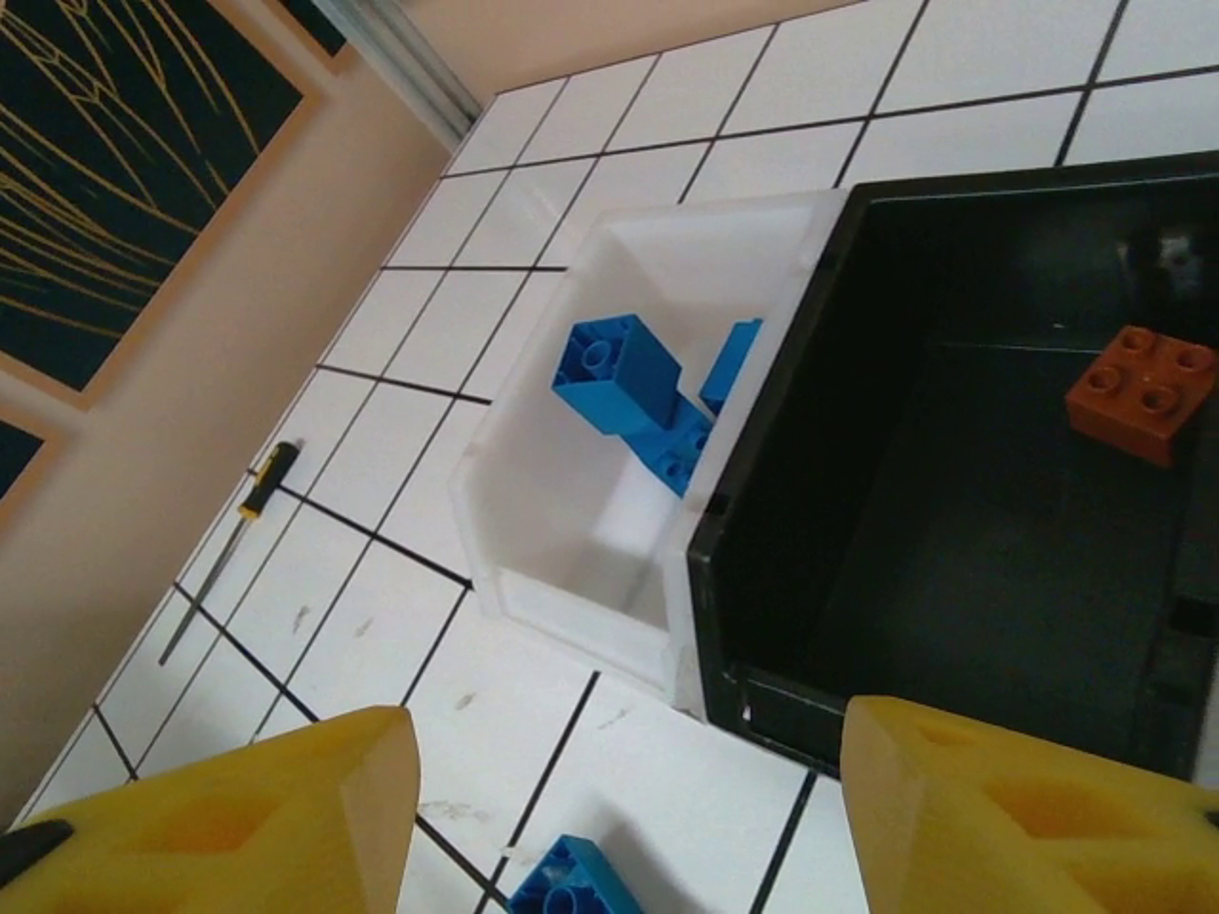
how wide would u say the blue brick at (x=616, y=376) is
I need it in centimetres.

I'd estimate 4.9 cm.

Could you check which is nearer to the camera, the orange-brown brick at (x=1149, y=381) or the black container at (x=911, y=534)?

Pretty sure it's the orange-brown brick.

